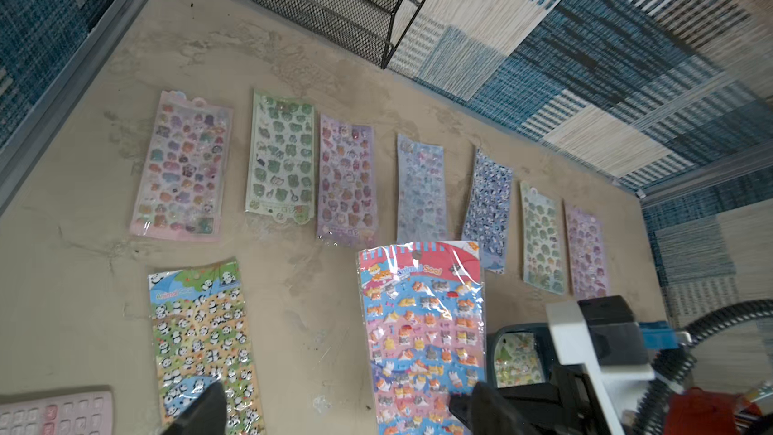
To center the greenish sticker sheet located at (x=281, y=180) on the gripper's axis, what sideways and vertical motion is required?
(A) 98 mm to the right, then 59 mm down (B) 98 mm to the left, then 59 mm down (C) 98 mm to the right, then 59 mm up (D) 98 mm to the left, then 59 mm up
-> (B) 98 mm to the left, then 59 mm down
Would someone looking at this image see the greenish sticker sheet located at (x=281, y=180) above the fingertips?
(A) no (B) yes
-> (B) yes
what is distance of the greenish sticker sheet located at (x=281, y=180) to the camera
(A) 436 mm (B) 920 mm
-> (A) 436 mm
